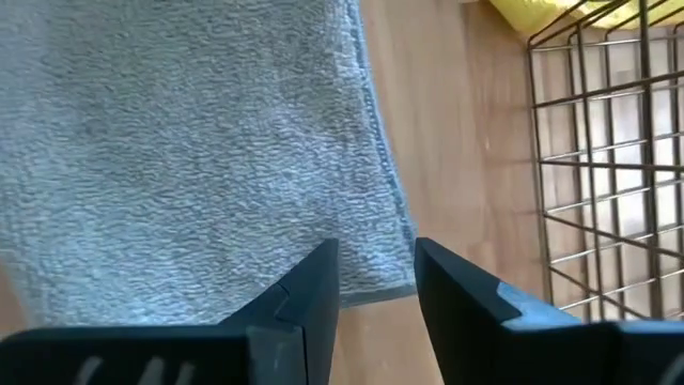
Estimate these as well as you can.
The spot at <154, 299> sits 0.141 m from the camera.
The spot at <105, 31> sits 0.130 m from the camera.
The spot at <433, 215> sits 0.174 m from the camera.
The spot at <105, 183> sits 0.134 m from the camera.
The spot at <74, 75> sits 0.129 m from the camera.
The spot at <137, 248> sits 0.139 m from the camera.
